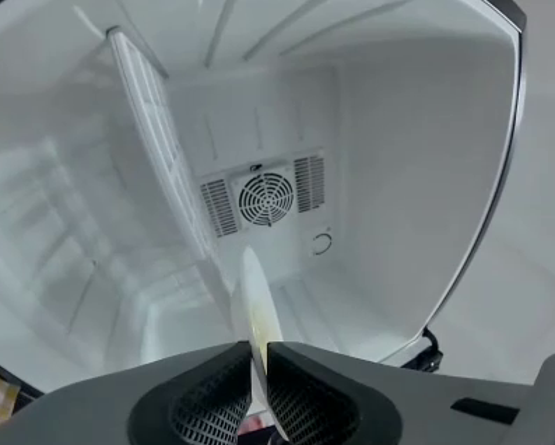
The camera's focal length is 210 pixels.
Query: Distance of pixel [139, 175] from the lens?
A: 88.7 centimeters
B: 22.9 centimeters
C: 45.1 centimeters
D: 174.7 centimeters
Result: B
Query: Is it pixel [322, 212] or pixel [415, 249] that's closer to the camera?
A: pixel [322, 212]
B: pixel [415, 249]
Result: B
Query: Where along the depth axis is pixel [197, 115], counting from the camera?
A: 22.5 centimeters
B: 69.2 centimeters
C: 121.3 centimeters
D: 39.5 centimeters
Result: A
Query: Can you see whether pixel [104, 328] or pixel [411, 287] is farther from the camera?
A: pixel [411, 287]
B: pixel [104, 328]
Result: A
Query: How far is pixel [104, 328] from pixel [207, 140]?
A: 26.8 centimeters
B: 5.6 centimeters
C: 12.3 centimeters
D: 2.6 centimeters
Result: A
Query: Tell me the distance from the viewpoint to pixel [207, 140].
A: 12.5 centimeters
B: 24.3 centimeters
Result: B
